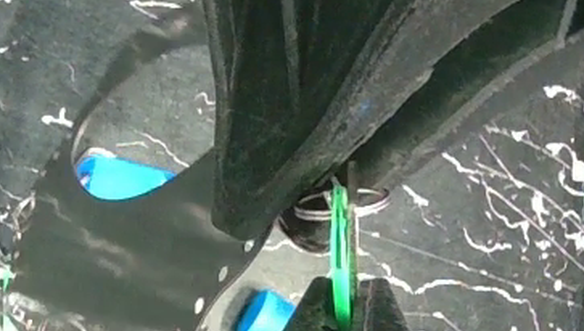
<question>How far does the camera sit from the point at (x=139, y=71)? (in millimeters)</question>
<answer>328mm</answer>
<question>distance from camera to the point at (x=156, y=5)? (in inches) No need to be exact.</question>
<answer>13in</answer>
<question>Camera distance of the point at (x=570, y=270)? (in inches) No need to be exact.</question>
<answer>17in</answer>
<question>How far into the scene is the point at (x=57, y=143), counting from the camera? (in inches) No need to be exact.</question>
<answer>12in</answer>
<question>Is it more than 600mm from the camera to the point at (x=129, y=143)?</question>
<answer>No</answer>
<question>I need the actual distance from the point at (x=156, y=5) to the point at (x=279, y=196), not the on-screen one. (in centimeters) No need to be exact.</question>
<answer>22cm</answer>
